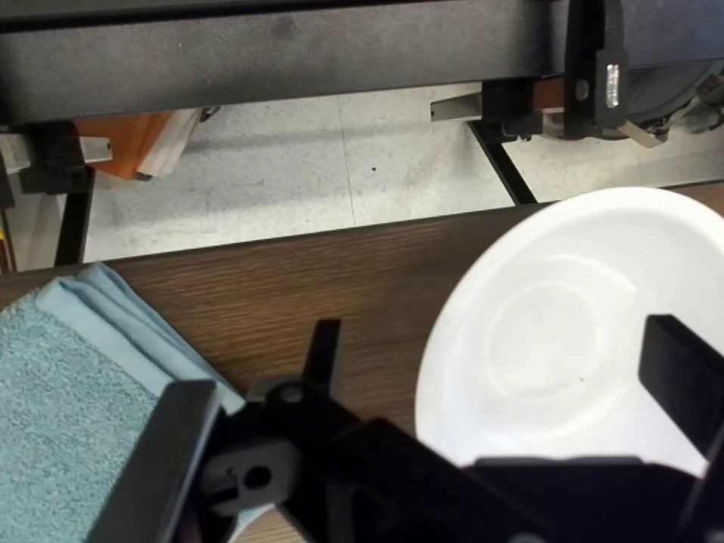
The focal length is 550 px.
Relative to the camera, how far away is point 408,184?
1006 millimetres

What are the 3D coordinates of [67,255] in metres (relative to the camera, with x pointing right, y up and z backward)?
(-0.382, 0.021, -0.749)

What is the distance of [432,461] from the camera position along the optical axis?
88 millimetres

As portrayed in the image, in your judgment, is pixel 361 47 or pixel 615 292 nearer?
pixel 361 47

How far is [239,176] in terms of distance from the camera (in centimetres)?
96.0

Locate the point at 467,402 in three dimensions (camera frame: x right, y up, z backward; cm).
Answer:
(6.3, -7.7, -32.3)

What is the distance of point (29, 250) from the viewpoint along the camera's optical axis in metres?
0.828

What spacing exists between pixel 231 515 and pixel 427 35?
0.740 ft

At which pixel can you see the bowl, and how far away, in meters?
[550,340], 0.339 meters

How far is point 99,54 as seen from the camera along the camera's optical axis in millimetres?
244

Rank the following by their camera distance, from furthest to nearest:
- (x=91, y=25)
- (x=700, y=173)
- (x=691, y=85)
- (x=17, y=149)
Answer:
(x=700, y=173) → (x=691, y=85) → (x=17, y=149) → (x=91, y=25)

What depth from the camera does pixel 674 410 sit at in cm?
14.0

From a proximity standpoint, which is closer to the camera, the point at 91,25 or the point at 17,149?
the point at 91,25

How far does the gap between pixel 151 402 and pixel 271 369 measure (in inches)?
2.54

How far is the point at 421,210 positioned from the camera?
101.9 cm

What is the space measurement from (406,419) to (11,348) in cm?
21.2

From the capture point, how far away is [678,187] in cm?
35.0

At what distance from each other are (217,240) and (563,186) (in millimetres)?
660
